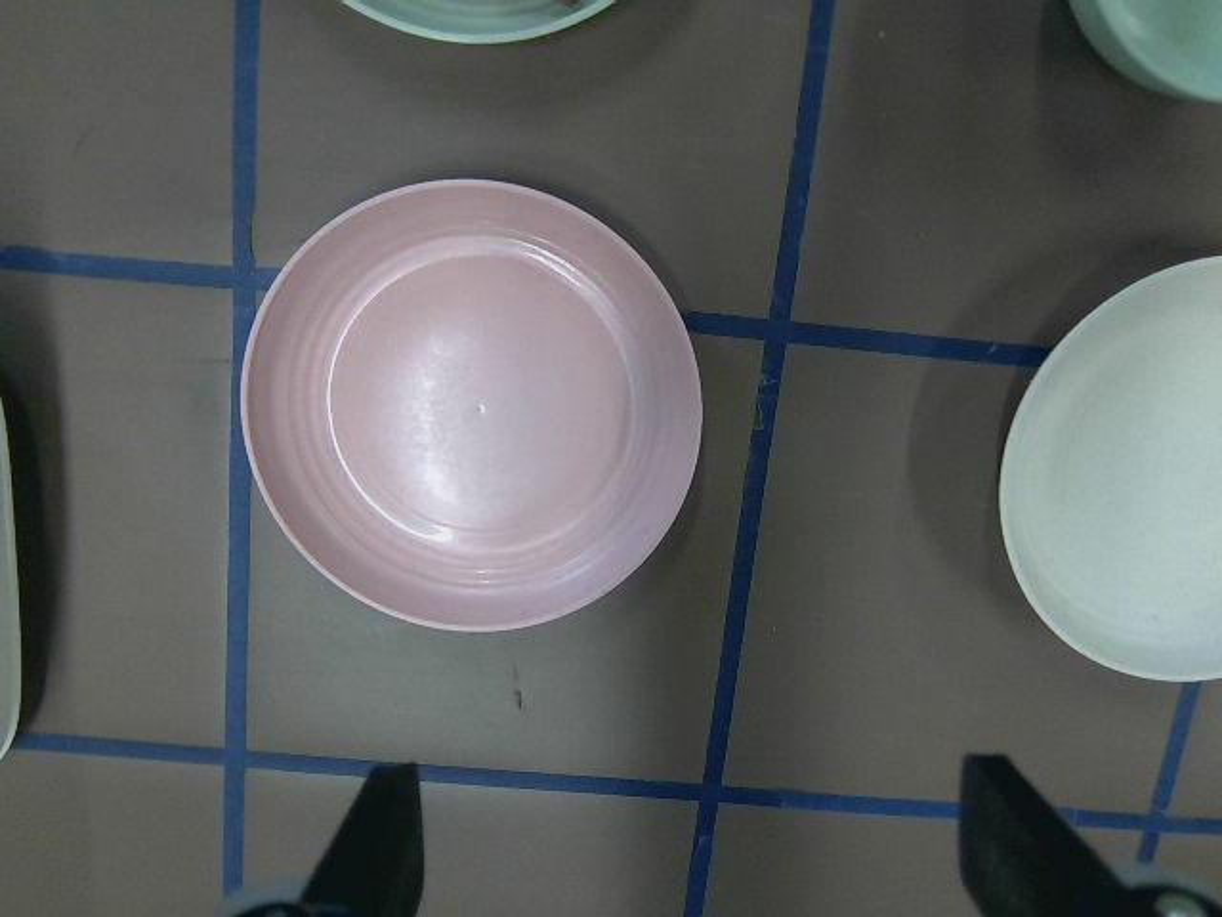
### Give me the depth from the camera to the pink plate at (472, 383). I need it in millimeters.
I'd say 412 mm.

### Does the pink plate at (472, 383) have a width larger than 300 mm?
No.

